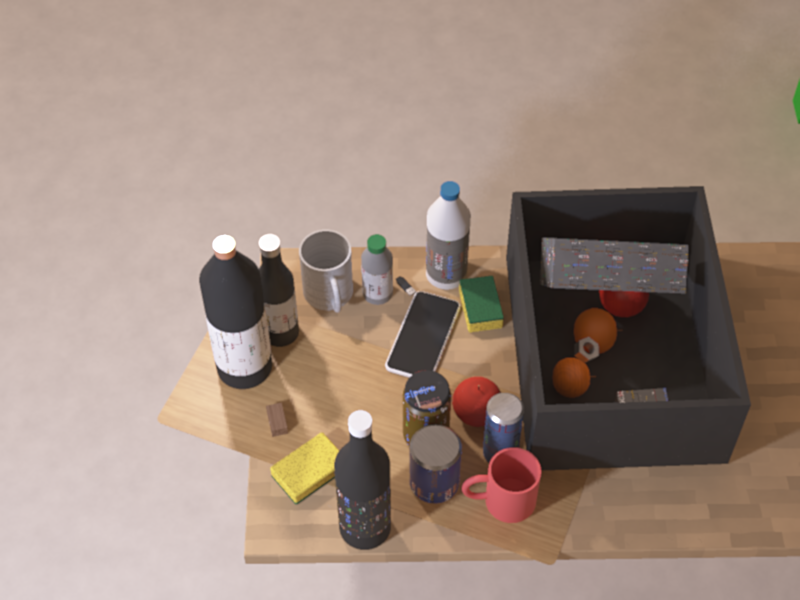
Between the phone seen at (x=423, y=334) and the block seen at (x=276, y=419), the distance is 0.28 m.
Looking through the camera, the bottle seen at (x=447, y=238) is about 2.19 m away.
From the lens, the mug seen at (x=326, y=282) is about 2.21 m away.
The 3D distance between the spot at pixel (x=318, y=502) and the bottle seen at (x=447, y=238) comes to 0.45 m.
